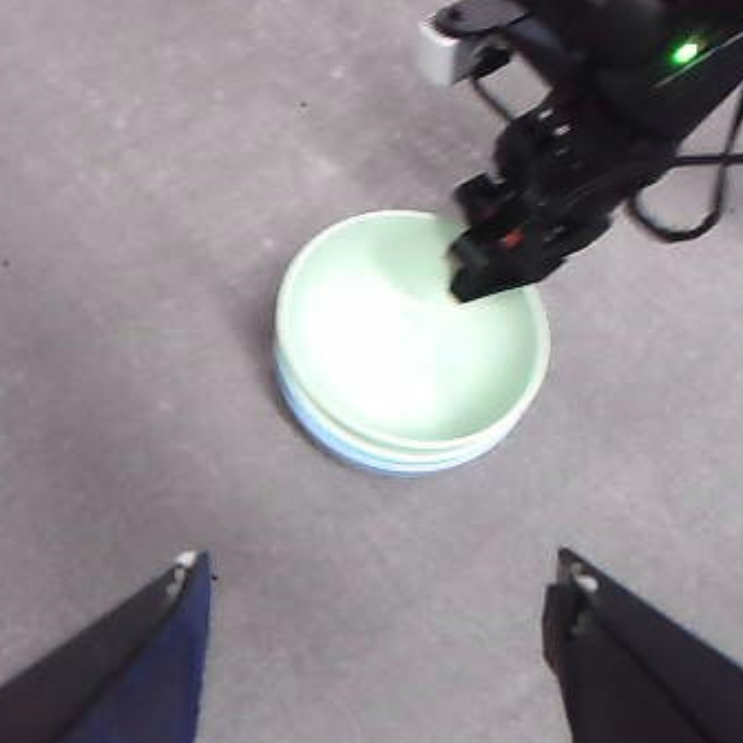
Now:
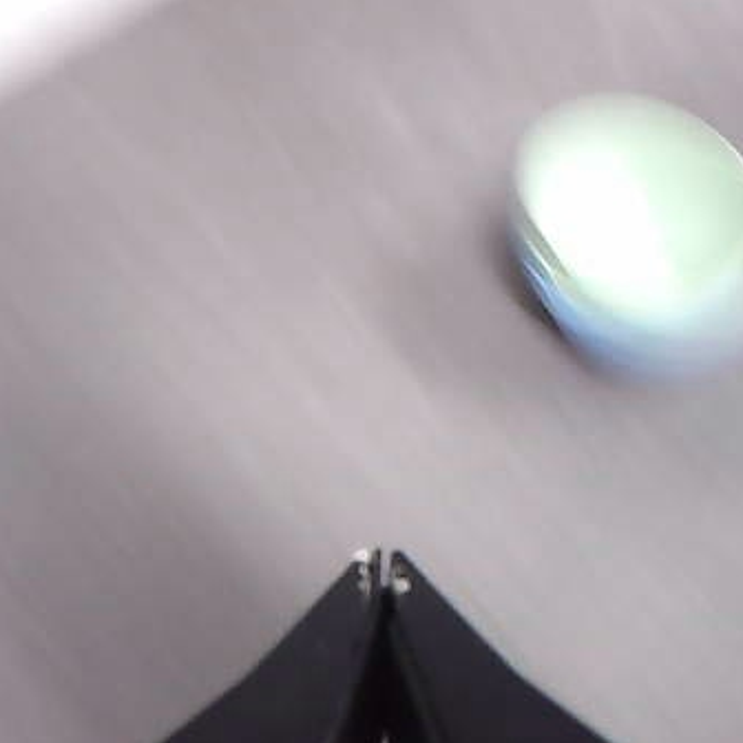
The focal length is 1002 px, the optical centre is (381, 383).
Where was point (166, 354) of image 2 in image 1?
[62, 258]
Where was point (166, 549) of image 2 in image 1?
[49, 461]
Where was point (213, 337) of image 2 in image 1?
[114, 244]
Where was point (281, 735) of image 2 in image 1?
on the gripper
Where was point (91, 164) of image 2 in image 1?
out of view
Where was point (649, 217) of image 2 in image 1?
hidden
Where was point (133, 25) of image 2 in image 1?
out of view
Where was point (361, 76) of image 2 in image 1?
out of view
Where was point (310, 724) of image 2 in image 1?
on the gripper
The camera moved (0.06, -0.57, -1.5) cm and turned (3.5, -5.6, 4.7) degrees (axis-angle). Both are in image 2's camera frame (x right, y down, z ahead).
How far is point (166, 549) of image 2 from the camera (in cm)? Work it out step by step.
Same point in image 1: (49, 461)
Lens distortion: small
With the camera's turn undone = (49, 461) rotated by (-3.5, 5.6, -4.7) degrees = (162, 543)
Parallax in y = 543 - 549 = -6 px, too small to triangulate
Depth: about 57.0 cm
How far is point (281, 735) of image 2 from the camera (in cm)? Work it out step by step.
Same point in image 1: it moves with the camera, so can't triangulate
Depth: about 8.5 cm
